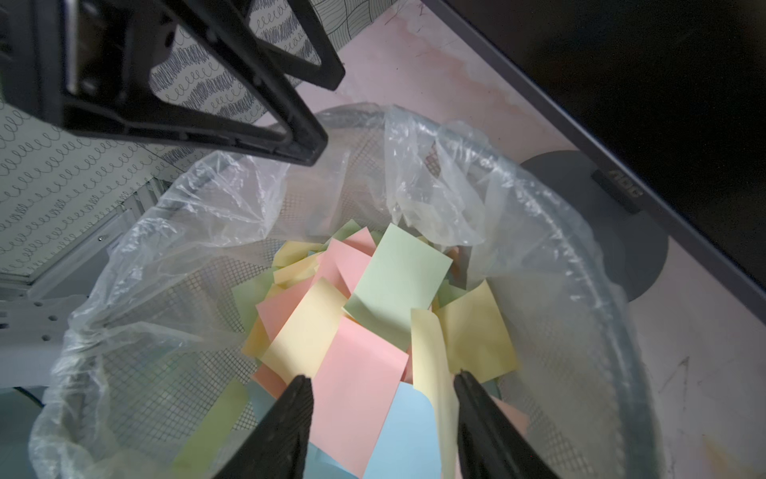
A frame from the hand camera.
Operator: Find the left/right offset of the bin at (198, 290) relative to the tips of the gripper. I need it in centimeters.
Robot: Close to 11 cm left.
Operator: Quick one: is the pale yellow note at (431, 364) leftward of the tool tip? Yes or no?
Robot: No
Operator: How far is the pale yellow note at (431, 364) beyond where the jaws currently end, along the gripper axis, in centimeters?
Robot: Approx. 5 cm.
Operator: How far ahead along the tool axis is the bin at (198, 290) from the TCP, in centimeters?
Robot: Close to 7 cm.
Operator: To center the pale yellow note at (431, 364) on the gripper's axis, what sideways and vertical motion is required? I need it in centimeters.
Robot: Shift 3 cm right and 5 cm down.
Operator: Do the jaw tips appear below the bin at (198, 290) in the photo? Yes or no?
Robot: Yes.
